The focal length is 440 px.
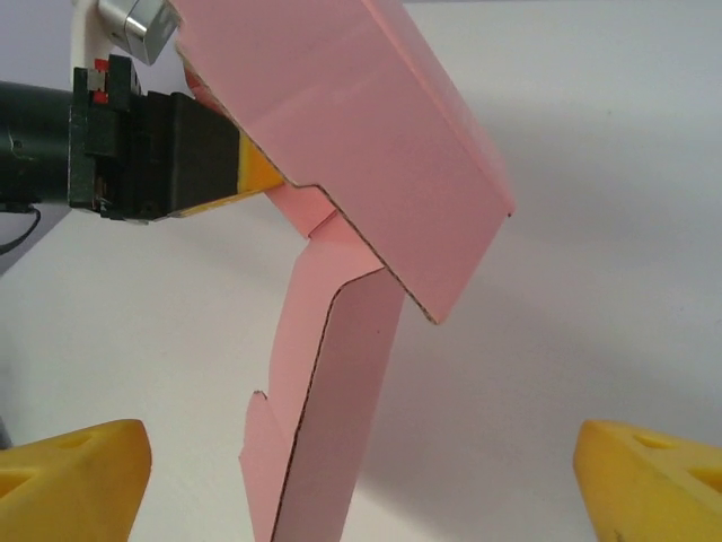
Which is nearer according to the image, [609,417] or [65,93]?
[65,93]

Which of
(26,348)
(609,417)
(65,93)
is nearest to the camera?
(65,93)

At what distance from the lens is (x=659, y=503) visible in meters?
0.070

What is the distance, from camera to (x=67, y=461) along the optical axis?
7.1 centimetres

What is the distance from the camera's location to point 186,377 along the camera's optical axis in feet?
1.195

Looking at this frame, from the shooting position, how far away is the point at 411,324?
32.3 cm

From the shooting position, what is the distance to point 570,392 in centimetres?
25.8

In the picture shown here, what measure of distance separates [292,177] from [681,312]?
276 mm

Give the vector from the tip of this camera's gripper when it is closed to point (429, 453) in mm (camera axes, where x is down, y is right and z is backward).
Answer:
(75, 39, -174)

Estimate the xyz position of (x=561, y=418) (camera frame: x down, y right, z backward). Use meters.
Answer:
(0.085, 0.114, -0.252)

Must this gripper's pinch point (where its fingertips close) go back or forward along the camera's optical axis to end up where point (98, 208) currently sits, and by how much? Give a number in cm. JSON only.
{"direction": "forward", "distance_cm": 11.3}

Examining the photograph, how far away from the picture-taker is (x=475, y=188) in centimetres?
10.1

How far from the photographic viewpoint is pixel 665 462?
72mm

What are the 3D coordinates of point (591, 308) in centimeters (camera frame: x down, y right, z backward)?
(2.5, 14.7, -28.2)

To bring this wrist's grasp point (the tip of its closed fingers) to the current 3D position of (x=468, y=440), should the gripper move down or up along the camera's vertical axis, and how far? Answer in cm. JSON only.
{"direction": "down", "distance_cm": 6.6}

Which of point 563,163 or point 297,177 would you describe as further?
point 563,163

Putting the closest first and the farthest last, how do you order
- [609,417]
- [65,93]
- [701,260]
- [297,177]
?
[297,177]
[65,93]
[609,417]
[701,260]

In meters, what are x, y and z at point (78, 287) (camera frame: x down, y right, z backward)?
(0.020, -0.331, -0.508)

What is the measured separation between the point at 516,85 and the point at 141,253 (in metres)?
0.440

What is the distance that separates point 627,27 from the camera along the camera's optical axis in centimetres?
42.1

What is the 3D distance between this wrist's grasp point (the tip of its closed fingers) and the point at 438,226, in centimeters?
4.8

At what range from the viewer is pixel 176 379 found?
368 millimetres

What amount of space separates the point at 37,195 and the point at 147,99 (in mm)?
70

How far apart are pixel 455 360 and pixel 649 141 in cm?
23.1

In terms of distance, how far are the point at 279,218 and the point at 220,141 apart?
217 mm

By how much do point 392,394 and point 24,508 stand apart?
0.825ft
